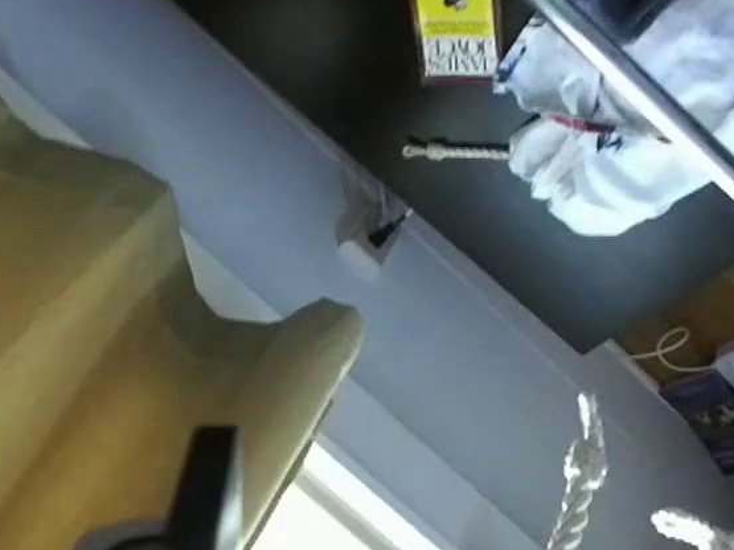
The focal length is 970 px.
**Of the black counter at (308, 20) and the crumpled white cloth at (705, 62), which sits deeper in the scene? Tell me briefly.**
The more distant is the black counter.

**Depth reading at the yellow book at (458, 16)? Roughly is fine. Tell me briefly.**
About 1163 mm.

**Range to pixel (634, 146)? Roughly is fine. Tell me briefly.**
The depth is 1107 mm.

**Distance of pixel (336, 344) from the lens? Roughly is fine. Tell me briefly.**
I'd estimate 1148 mm.

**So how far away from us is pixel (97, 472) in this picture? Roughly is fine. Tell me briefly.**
It's roughly 1046 mm from the lens.

